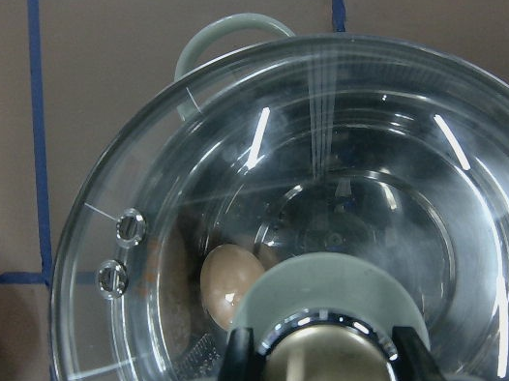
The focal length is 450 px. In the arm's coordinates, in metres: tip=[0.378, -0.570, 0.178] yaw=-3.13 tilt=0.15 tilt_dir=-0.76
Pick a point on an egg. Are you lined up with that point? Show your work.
Egg: at (229, 272)
Going straight down, the gripper lands at: (322, 355)
Offset right in the picture ≈ -0.059 m
Offset up in the picture ≈ 0.013 m
Picture right, in the arm's axes = (cos(yaw), sin(yaw)) = (cos(-3.13), sin(-3.13)) = (-1.000, -0.012)
Picture up, in the arm's axes = (-sin(yaw), cos(yaw)) = (0.012, -1.000)
Move = offset right × picture right + offset up × picture up = -0.059 × (-1.000, -0.012) + 0.013 × (0.012, -1.000) = (0.059, -0.012) m
Target = tip + move = (0.378, -0.570) + (0.059, -0.012) = (0.437, -0.582) m
Length of the move = √(0.059² + (-0.012)²) = 0.060 m
Lined up (within 0.02 m)? 0.060 ≥ 0.02, so no
